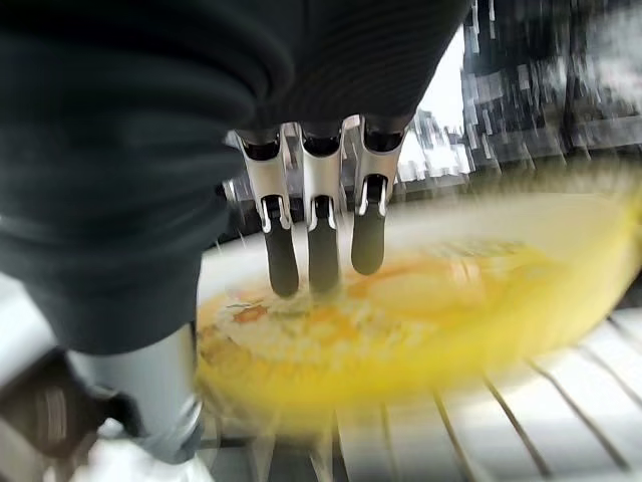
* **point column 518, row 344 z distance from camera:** 9.2 cm
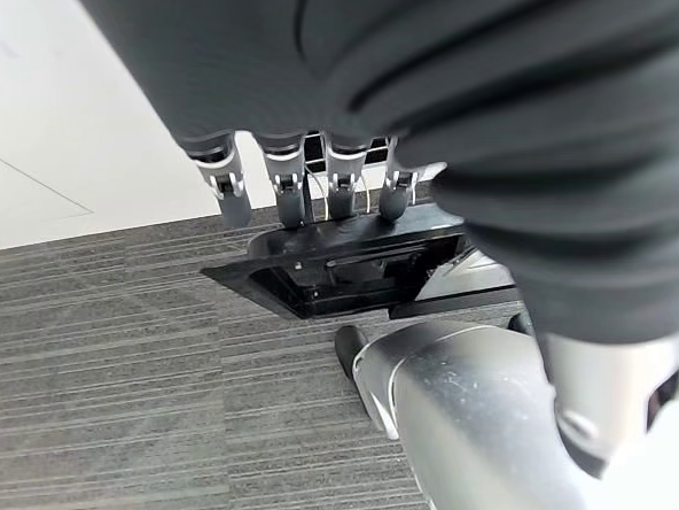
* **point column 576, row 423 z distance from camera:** 13.2 cm
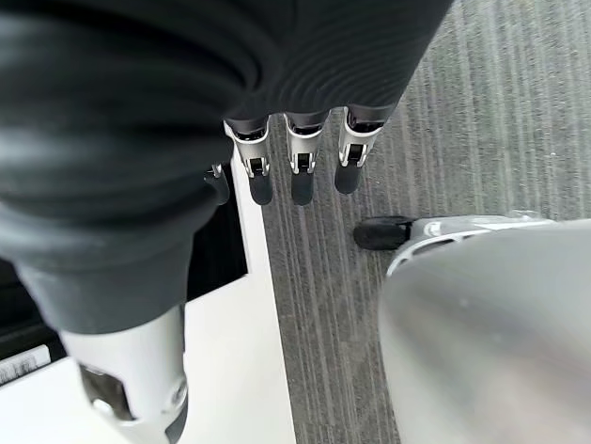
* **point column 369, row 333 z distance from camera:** 64.3 cm
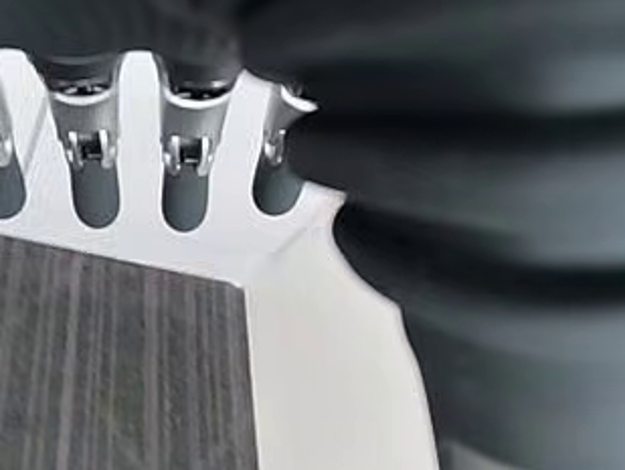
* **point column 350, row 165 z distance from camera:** 6.1 cm
